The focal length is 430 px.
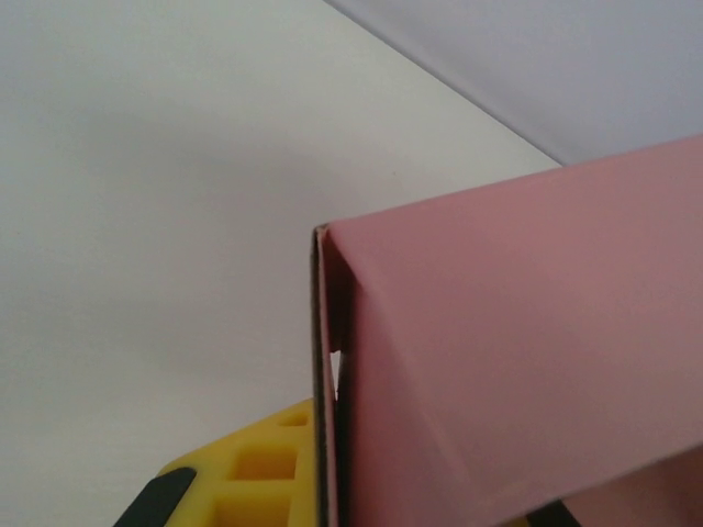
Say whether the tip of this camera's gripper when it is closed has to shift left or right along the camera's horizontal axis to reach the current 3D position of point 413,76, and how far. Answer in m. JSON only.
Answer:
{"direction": "right", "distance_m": 0.065}

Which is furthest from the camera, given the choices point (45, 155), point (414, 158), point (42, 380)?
point (414, 158)

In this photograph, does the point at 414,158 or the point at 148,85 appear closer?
the point at 148,85

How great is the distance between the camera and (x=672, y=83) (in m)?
0.527

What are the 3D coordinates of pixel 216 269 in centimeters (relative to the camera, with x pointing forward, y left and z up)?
(23.2, 7.0, -0.3)

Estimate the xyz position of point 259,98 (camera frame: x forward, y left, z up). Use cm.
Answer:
(30.0, 6.1, 11.5)

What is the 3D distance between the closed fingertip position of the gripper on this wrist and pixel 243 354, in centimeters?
14.2

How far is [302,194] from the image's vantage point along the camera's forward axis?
0.289 metres

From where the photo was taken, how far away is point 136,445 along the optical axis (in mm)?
180

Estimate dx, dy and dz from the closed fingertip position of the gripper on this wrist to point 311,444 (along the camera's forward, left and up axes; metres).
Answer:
(-0.022, 0.008, 0.005)

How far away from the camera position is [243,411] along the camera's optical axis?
21.1cm

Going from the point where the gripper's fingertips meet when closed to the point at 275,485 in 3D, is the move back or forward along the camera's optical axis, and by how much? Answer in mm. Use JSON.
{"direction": "back", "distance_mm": 34}

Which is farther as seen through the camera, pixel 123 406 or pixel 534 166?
pixel 534 166

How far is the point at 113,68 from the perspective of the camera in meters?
0.241

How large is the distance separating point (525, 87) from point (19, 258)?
560mm

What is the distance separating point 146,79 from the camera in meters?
0.250

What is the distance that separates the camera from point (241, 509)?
0.058 metres

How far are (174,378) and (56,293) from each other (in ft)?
0.203

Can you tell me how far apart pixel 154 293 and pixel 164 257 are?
0.066ft

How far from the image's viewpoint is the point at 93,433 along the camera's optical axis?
0.173 meters

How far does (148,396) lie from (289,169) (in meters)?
0.166

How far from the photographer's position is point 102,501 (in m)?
0.166

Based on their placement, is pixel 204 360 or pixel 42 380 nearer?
pixel 42 380

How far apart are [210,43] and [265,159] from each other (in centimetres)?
9.2

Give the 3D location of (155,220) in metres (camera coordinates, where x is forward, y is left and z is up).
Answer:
(0.222, 0.100, 0.022)

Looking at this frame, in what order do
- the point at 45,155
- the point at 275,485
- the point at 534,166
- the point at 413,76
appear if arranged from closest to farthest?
the point at 275,485
the point at 45,155
the point at 413,76
the point at 534,166

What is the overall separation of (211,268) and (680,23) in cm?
55.3
